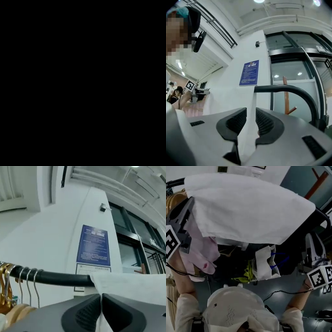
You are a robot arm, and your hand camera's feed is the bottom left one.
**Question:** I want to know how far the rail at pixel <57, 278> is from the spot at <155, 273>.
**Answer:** That's roughly 2100 mm.

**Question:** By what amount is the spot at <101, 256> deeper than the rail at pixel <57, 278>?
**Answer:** My estimate is 478 mm.

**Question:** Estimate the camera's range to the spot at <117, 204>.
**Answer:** About 2415 mm.

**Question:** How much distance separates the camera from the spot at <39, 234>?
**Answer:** I'd say 661 mm.

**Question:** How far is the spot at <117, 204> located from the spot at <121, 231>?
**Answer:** Roughly 1975 mm in a straight line.

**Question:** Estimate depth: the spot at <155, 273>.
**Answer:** It's roughly 999 mm from the lens.

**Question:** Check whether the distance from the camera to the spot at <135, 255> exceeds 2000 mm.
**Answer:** No

